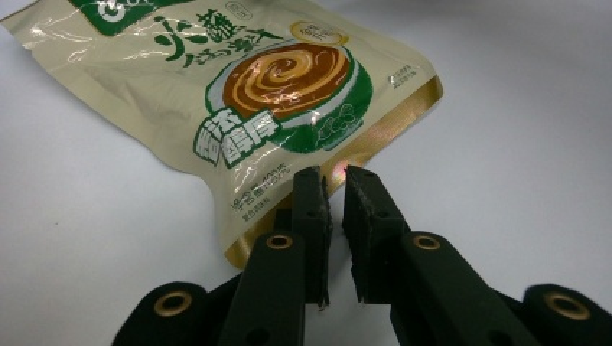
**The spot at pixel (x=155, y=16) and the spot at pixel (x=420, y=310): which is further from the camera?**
The spot at pixel (x=155, y=16).

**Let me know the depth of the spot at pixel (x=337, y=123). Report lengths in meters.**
0.121 metres.

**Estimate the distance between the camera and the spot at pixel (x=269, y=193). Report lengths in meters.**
0.104 metres.

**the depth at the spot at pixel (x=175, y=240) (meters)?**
0.110 metres.

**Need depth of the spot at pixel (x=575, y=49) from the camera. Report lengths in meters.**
0.169 metres.

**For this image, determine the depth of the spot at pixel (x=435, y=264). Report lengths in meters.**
0.060 metres.

